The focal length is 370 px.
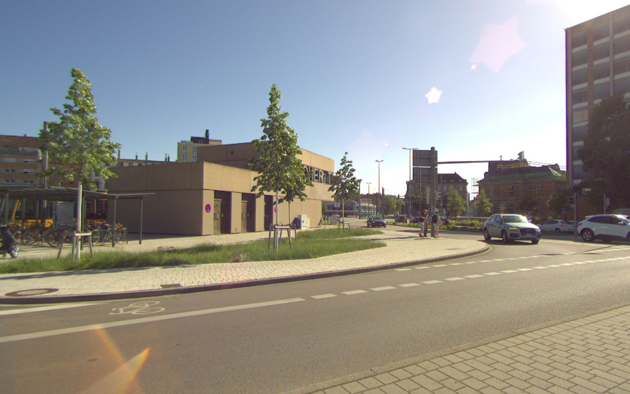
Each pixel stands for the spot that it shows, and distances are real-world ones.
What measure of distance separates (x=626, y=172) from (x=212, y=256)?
47729 mm

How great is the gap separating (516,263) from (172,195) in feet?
67.8

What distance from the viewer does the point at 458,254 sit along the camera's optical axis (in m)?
12.9

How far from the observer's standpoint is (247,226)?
28068 millimetres

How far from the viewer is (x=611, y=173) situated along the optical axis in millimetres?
44546

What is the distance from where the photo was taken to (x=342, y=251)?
13632 millimetres

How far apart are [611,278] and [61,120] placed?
594 inches

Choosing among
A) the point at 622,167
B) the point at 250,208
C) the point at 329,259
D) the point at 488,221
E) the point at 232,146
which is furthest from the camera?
the point at 622,167

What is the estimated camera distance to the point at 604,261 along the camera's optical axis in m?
10.6

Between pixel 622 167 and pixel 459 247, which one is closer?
pixel 459 247

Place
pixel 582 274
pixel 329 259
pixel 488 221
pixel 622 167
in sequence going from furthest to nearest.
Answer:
pixel 622 167
pixel 488 221
pixel 329 259
pixel 582 274

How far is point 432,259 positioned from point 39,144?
12.6 m

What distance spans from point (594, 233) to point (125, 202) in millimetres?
30690

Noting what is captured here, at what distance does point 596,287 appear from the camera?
6.90m

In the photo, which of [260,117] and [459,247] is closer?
[260,117]

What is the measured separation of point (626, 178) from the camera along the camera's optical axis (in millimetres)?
42895

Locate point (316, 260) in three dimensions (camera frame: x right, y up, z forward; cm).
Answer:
(4, -178, 1058)

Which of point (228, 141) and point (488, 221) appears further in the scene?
point (228, 141)

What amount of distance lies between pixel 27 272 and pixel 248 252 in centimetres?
583

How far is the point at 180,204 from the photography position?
23997 mm

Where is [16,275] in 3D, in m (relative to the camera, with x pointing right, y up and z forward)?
(-7.07, -1.78, 8.73)

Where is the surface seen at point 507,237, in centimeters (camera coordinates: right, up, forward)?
(1148, -234, 2166)

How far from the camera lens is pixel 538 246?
1592 centimetres
